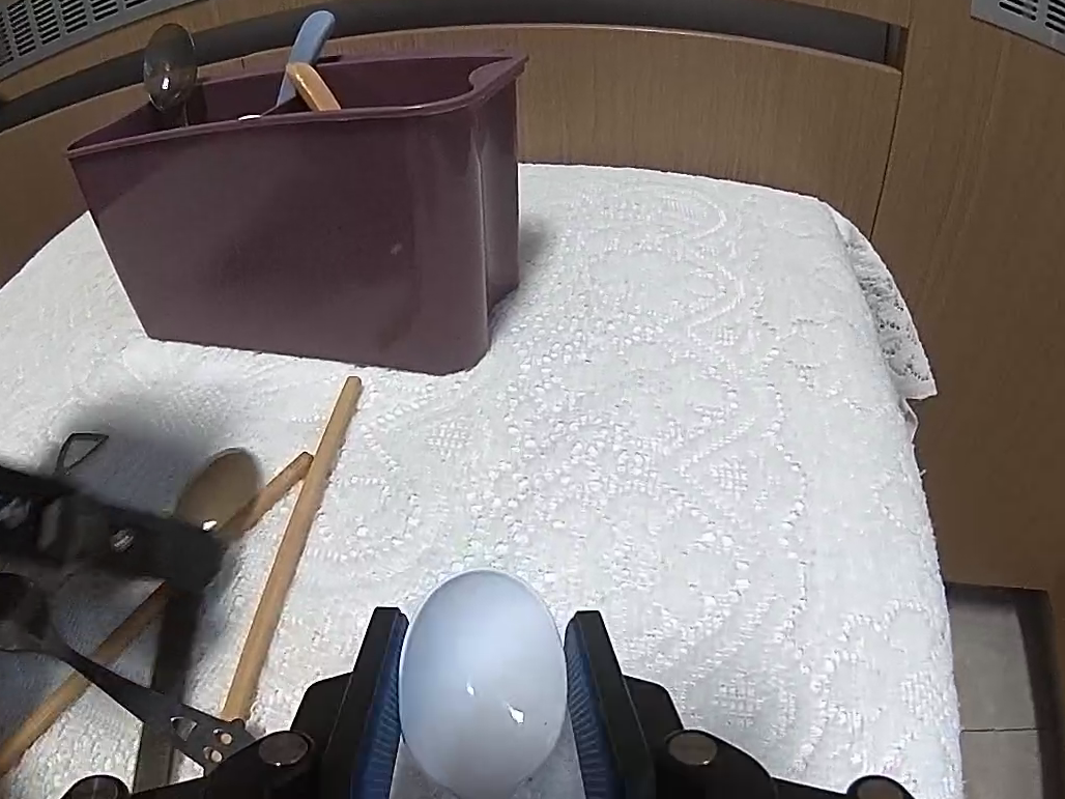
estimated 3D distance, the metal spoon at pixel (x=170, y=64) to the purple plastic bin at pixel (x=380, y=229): 16.0 cm
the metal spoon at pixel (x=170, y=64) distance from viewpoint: 22.7 cm
